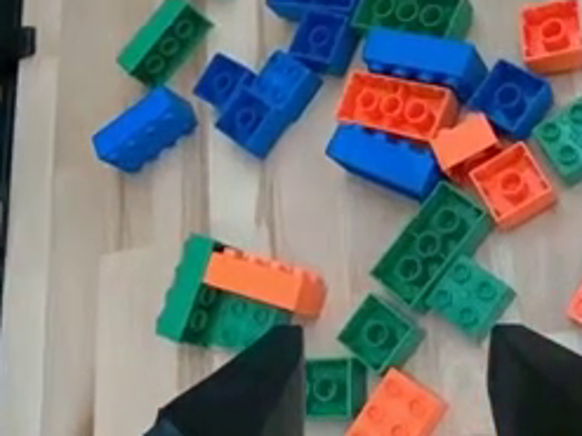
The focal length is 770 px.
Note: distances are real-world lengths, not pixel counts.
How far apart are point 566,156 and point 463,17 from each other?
10.6cm

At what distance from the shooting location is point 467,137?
1.283ft

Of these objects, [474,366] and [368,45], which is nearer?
[474,366]

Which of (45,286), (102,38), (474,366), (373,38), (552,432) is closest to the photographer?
(552,432)

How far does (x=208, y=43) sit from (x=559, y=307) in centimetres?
30.3

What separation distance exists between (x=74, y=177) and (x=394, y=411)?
0.307m

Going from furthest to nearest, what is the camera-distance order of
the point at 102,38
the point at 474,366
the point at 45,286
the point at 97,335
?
the point at 102,38, the point at 45,286, the point at 97,335, the point at 474,366

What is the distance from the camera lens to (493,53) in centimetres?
43.1

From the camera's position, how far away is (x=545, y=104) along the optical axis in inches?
15.59

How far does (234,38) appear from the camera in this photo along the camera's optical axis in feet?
1.740

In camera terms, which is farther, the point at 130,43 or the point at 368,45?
the point at 130,43

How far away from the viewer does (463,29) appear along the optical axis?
436 millimetres

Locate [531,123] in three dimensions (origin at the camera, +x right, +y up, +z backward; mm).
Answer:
(127, 50, -398)

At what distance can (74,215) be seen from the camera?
0.558 metres

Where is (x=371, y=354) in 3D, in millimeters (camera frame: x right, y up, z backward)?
(43, -72, -403)

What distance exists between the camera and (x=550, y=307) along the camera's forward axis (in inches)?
14.88

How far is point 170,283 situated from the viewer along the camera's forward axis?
1.633ft

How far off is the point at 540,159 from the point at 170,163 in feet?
0.817

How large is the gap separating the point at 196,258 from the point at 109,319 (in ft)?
0.324

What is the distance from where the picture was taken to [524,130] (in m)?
0.398

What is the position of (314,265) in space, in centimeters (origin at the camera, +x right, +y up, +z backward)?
(1.4, -2.8, -45.1)

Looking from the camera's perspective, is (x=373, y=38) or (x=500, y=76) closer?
(x=500, y=76)

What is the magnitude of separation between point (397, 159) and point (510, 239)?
73mm
